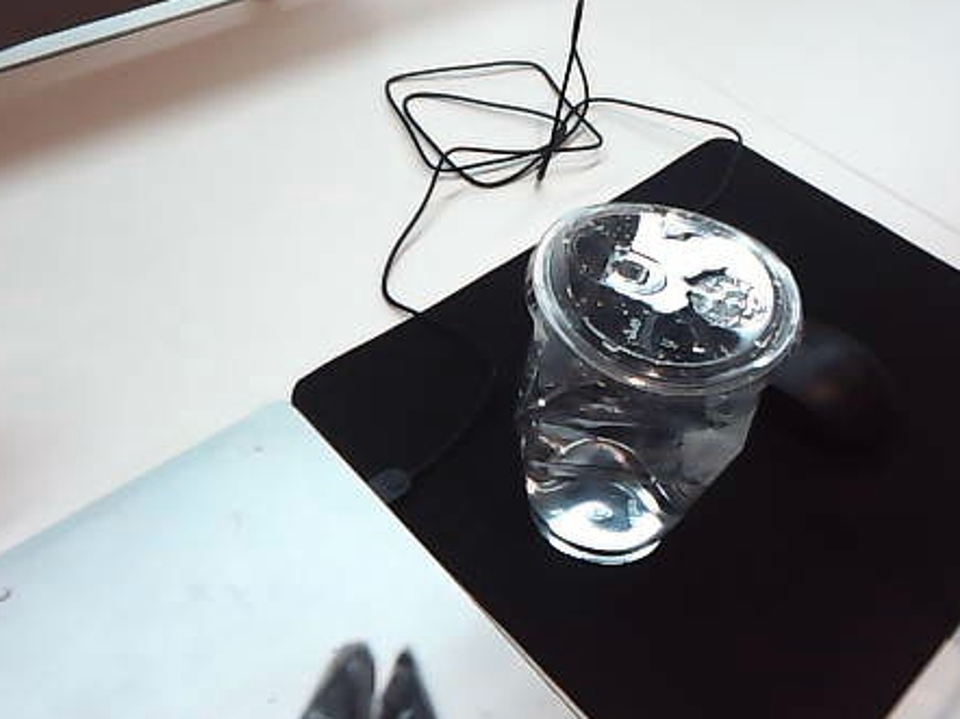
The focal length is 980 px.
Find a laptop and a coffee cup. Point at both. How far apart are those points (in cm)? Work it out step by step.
Laptop: pixel (157, 639), depth ≈ 37.6 cm
Coffee cup: pixel (643, 398), depth ≈ 34.2 cm
Difference in the image plane ≈ 20.3 cm
Depth difference = 37.6 − 34.2 = 3.4 cm
Total distance = √(difference in the image plane² + depth difference²) = √(20.3² + 3.4²) = 20.6 cm
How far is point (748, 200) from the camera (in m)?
0.620
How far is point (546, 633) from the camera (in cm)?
40.6
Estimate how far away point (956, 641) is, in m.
0.422
